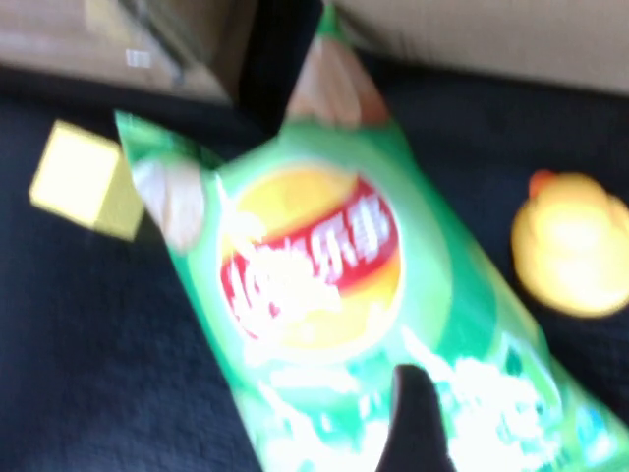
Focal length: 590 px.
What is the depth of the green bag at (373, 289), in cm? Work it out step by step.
Real size ≈ 10.7 cm
Edges: (231, 389), (463, 227)
Size in pixels = √((463 - 231)² + (389 - 227)²) = 283 px
Distance from the camera = focal length · real size / size in pixels = 590 · 10.7 / 283 = 22.3 cm
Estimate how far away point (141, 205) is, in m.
0.299
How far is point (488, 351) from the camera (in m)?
0.209
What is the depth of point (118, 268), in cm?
29.9
